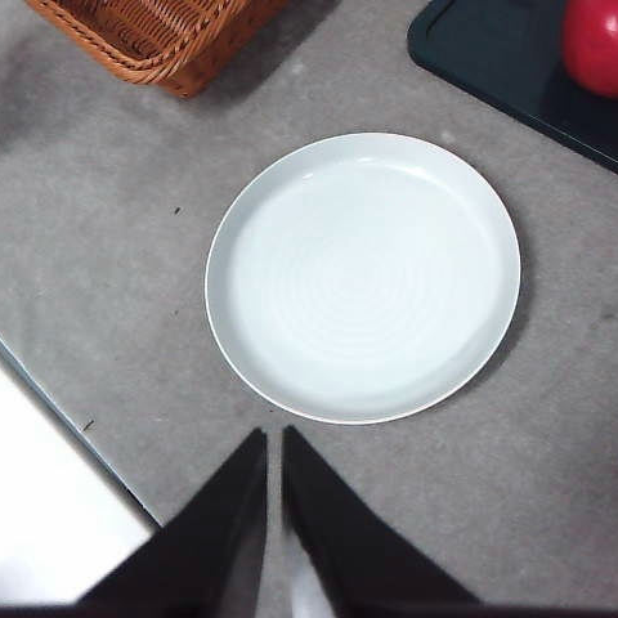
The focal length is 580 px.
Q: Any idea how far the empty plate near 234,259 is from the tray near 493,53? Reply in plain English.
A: ~8.6 inches
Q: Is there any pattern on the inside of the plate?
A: Yes, faint concentric rings circle around its middle.
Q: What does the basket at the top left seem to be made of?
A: It seems to be made of woven wicker or a similar-looking material.
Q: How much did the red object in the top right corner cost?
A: The photo doesn't show what the red object cost, so I can't tell.
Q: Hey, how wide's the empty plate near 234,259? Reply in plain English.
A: Close to 7.3 inches.
